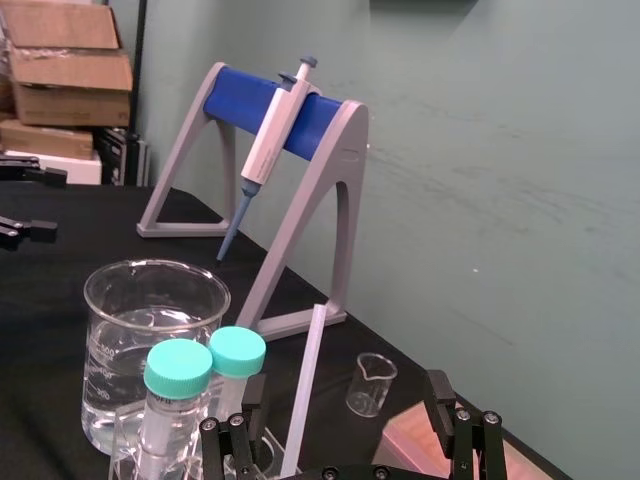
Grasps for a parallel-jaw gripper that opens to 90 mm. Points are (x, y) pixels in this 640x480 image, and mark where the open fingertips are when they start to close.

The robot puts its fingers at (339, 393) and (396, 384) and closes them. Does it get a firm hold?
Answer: Yes

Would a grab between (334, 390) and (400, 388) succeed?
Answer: Yes

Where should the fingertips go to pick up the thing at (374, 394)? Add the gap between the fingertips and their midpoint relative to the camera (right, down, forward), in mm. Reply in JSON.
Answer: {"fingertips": [[339, 375], [397, 402]], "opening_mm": 62, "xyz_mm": [44, 143, 394]}

